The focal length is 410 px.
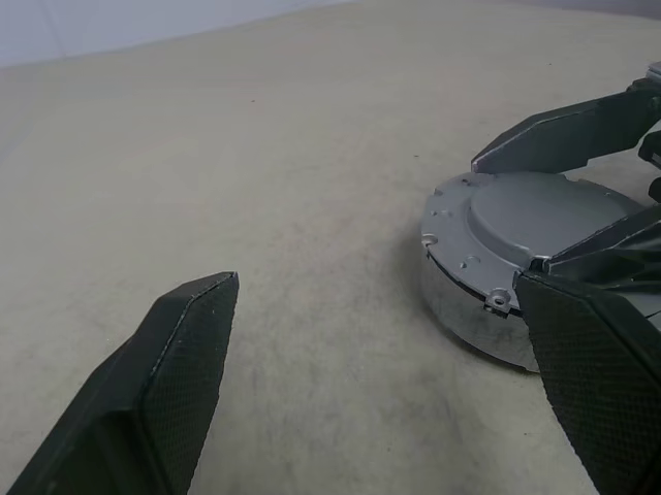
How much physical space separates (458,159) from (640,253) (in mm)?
158

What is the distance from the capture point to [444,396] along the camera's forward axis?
0.458 feet

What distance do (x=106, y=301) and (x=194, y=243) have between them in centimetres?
4.9

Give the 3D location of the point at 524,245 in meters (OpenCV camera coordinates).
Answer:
(0.064, -0.002, 0.134)

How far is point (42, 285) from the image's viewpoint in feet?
0.61

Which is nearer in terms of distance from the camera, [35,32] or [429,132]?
[429,132]

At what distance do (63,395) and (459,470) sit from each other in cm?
13.6

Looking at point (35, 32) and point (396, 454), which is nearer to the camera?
point (396, 454)

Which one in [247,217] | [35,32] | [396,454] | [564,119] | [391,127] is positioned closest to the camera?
[396,454]

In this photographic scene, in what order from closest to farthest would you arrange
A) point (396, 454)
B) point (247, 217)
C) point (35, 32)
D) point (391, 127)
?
point (396, 454)
point (247, 217)
point (391, 127)
point (35, 32)

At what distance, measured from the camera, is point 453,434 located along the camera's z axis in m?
0.13

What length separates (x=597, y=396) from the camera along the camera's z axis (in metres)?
0.07

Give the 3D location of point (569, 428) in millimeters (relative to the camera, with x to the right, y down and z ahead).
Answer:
(46, 34, 78)

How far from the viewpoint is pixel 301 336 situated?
16.1 centimetres

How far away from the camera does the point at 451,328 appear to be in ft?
0.50

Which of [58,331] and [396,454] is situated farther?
[58,331]

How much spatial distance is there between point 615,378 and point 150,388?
0.239 feet

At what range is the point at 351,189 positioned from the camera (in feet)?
0.79

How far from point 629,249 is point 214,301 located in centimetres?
11.2

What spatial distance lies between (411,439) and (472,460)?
1.9cm

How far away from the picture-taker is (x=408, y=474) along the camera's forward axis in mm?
121

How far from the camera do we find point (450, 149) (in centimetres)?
27.0

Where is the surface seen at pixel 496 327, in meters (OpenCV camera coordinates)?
(0.054, 0.025, 0.133)
